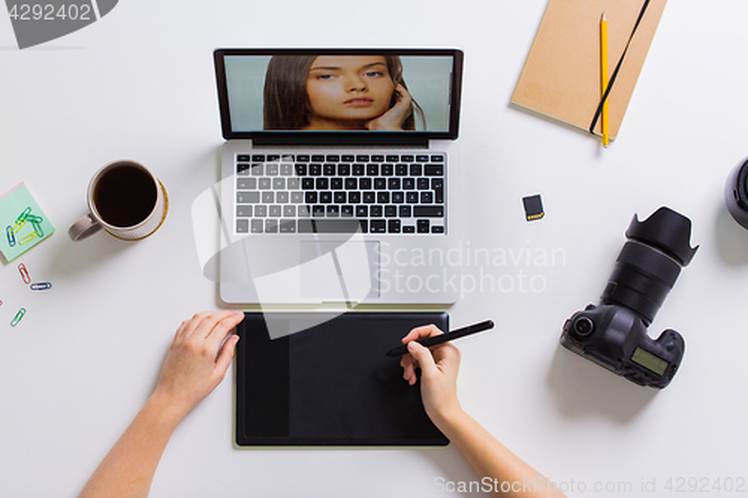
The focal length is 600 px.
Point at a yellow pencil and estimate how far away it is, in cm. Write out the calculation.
Location: (605, 75)
Endpoints: (603, 12), (606, 145)
Span in the image = √((606 - 603)² + (145 - 12)²) = 133 px
True span ≈ 17.7 cm
Depth = focal length × true span / span in the image = 600 × 17.7 / 133 = 79.8 cm
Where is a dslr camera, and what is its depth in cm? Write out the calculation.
Location: (636, 304)
Endpoints: (614, 371), (667, 208)
Span in the image = √((667 - 614)² + (371 - 208)²) = 171 px
True span ≈ 21.0 cm
Depth = focal length × true span / span in the image = 600 × 21.0 / 171 = 73.7 cm
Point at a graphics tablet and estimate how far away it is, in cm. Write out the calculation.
Location: (329, 382)
Endpoints: (237, 379), (419, 385)
Span in the image = √((419 - 237)² + (385 - 379)²) = 182 px
True span ≈ 23.5 cm
Depth = focal length × true span / span in the image = 600 × 23.5 / 182 = 77.5 cm
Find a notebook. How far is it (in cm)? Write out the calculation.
Location: (337, 177)
Endpoints: (331, 299), (346, 51)
Span in the image = √((346 - 331)² + (299 - 51)²) = 248 px
True span ≈ 32.0 cm
Depth = focal length × true span / span in the image = 600 × 32.0 / 248 = 77.4 cm
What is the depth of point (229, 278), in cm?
77.4
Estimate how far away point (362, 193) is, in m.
0.780
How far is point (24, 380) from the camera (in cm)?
78.2
